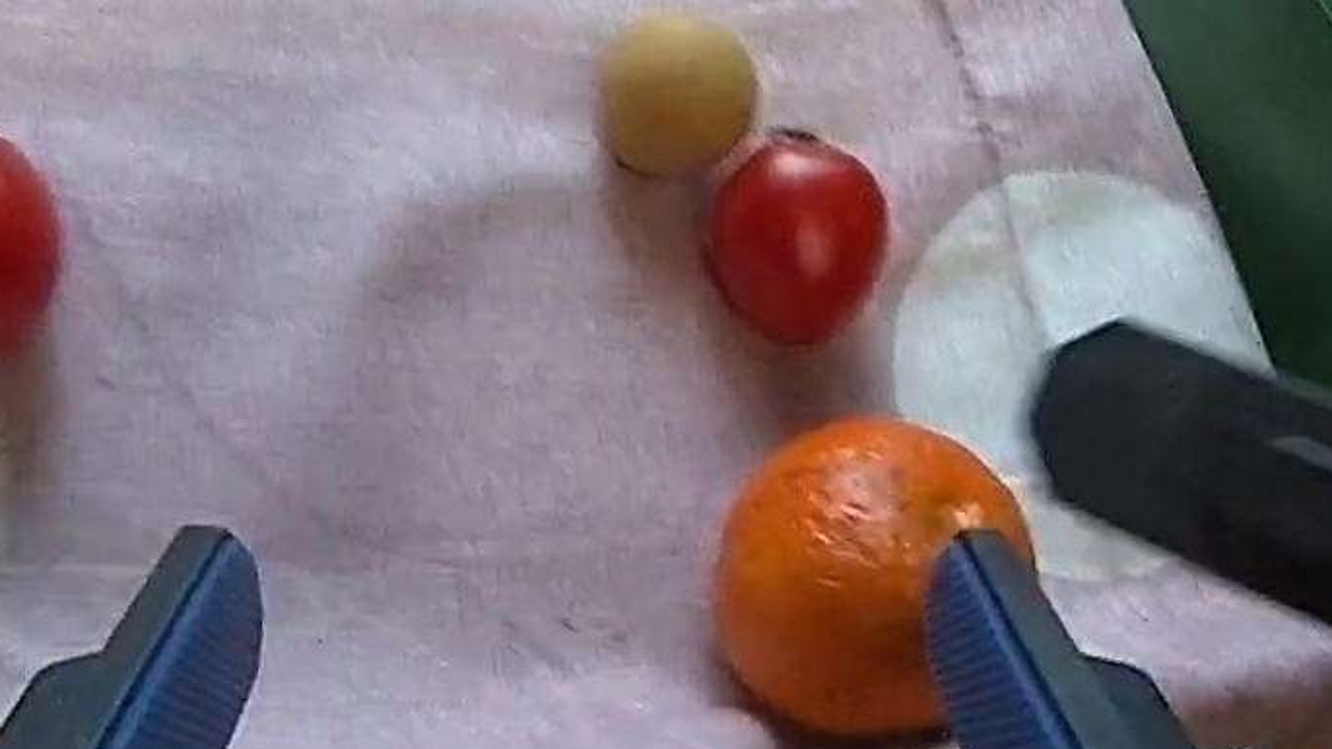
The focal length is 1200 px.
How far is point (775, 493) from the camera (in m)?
0.148
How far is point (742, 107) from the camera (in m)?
0.186
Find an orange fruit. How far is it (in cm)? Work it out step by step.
Pixel: (828, 548)
Opposite edges: (782, 718), (929, 431)
Apparent size = sqrt((929 - 782)**2 + (718 - 431)**2) = 322 px
Physical size ~ 4.1 cm
Depth = focal length * physical size / apparent size = 1200 * 4.1 / 322 = 15.3 cm
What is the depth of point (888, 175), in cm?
20.4
